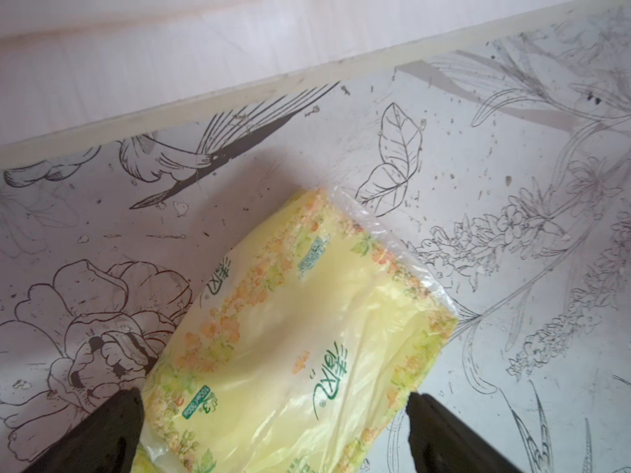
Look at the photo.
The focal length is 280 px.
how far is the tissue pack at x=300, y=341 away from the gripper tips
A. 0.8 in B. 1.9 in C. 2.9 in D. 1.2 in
D. 1.2 in
